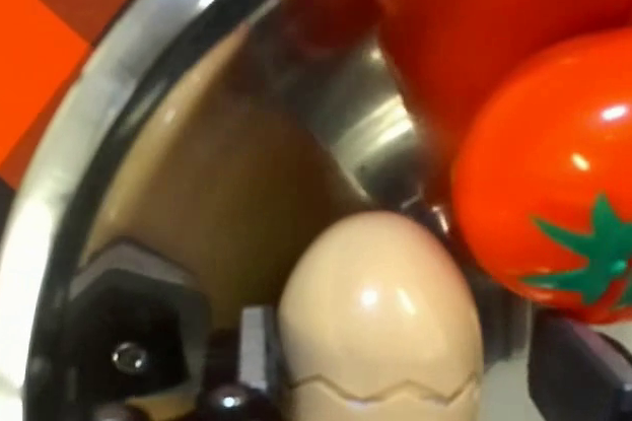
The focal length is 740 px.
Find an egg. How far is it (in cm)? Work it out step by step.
Location: (379, 329)
Edges: (287, 367), (481, 355)
Apparent span = √((481 - 287)² + (367 - 355)²) = 194 px
True span ≈ 3.7 cm
Depth = focal length · true span / apparent span = 740 · 3.7 / 194 = 14.1 cm
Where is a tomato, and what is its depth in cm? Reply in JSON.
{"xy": [623, 163], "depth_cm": 12.2}
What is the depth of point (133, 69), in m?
0.101
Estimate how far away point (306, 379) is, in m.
0.142
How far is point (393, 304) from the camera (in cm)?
13.7
